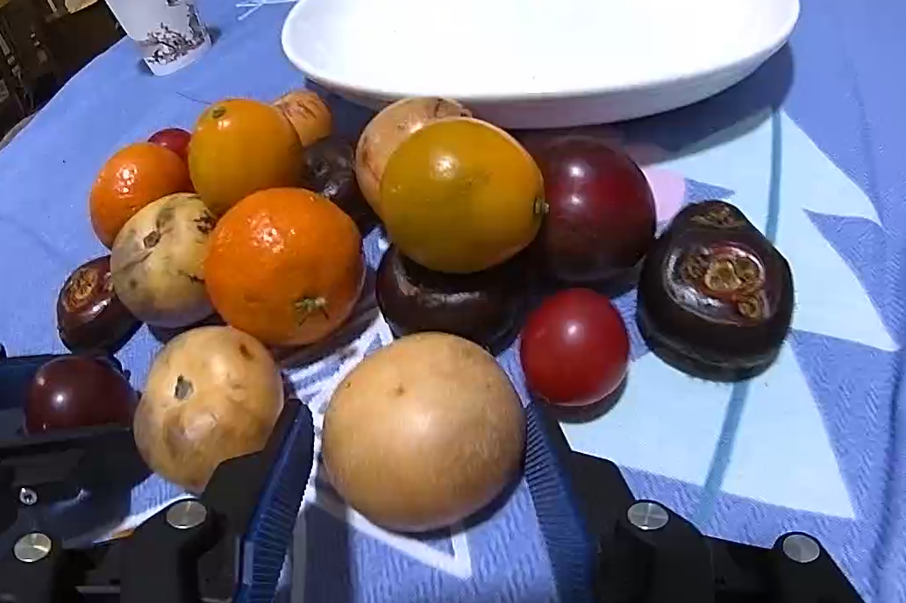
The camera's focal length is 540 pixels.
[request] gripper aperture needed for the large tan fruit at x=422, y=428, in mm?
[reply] Approximately 44mm.
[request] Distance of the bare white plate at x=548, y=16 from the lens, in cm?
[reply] Approximately 25.4cm.
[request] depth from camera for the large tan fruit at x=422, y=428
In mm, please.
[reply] Approximately 103mm.
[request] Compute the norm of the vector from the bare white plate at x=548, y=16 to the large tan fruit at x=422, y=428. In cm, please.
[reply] Approximately 23.5cm.
